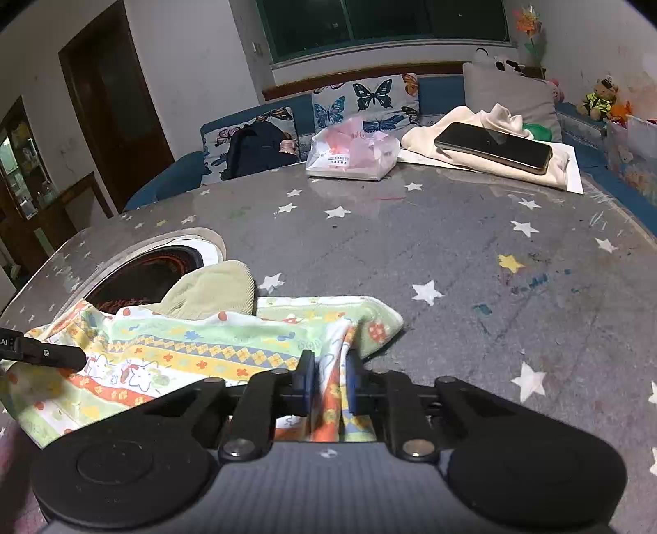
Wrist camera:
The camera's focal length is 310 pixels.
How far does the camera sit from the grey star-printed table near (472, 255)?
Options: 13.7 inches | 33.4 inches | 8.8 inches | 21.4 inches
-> 8.8 inches
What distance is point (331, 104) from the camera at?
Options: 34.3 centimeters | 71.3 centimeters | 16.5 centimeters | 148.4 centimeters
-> 148.4 centimeters
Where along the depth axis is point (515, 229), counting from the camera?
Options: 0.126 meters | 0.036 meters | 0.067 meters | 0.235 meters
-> 0.235 meters
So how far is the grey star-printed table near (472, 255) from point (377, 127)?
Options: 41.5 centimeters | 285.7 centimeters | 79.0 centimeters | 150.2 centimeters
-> 150.2 centimeters
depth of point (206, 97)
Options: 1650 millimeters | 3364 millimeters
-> 1650 millimeters
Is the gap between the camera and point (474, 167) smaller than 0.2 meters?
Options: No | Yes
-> No
